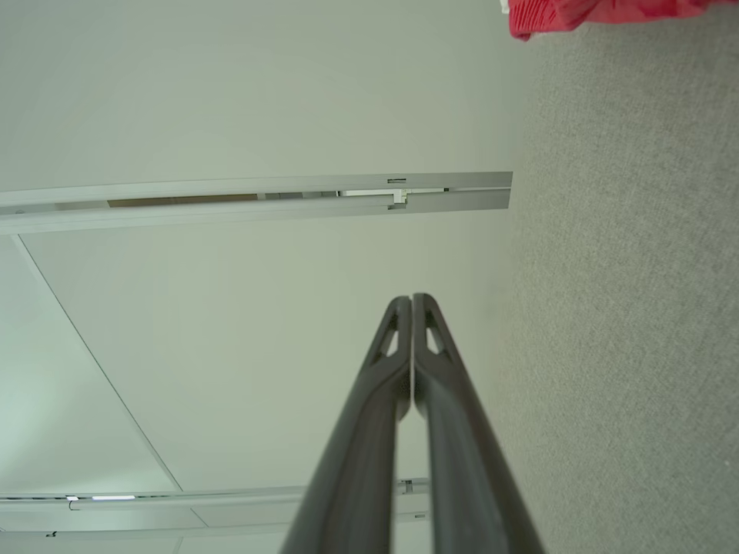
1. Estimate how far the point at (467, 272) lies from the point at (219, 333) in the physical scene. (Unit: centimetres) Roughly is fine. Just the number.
60
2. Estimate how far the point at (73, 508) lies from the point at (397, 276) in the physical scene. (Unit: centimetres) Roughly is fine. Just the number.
155
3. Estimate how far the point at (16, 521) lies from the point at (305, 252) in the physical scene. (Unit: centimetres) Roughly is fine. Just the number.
175
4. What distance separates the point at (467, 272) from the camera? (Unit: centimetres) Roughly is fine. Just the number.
82
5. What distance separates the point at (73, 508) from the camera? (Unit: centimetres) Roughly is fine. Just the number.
142
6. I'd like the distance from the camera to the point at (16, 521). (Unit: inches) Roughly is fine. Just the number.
59
